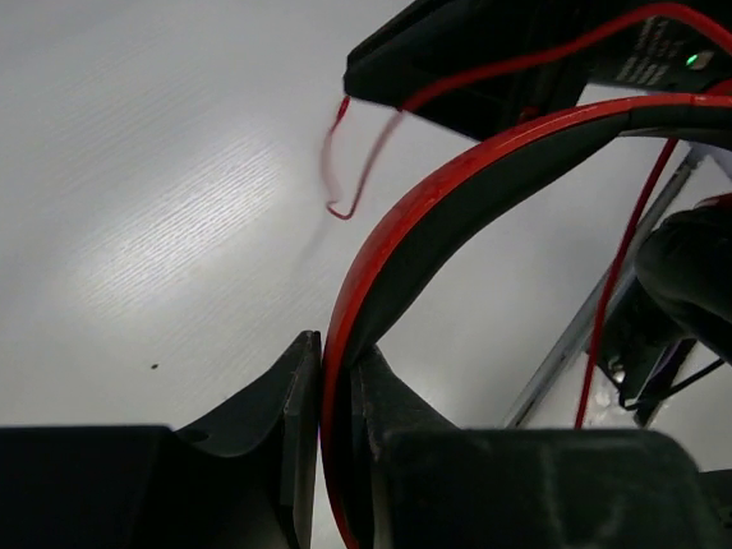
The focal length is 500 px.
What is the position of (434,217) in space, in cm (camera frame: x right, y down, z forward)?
(1.6, -1.3, 11.5)

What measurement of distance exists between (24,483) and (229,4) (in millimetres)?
522

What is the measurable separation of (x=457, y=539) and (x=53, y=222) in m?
0.405

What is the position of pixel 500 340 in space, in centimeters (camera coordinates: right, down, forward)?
(12.9, 6.4, 48.5)

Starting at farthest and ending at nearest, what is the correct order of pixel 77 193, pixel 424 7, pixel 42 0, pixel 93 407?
pixel 42 0 → pixel 77 193 → pixel 93 407 → pixel 424 7

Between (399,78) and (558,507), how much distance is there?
8.90 inches

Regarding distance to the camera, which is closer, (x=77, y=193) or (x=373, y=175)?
(x=77, y=193)

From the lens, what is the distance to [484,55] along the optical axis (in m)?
0.212

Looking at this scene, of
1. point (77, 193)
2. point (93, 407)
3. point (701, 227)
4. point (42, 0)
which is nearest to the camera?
point (701, 227)

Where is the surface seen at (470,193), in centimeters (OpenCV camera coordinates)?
(2.4, -1.8, 11.5)

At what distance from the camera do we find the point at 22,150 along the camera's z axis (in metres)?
0.363

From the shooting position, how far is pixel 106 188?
38.0 centimetres

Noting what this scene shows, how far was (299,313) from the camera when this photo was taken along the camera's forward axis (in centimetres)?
41.3

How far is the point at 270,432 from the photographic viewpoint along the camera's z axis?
0.228 ft

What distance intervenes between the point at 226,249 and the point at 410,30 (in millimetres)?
242

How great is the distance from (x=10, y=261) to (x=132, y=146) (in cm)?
12.5

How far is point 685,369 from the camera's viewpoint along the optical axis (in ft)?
1.875

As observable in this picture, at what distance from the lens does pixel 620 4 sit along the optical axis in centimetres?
17.4

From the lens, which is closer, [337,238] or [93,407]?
[93,407]

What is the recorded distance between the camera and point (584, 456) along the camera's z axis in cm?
3.6

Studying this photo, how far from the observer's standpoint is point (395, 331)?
0.443m

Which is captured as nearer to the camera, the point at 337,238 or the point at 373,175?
the point at 337,238

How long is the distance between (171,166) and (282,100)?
12.4cm
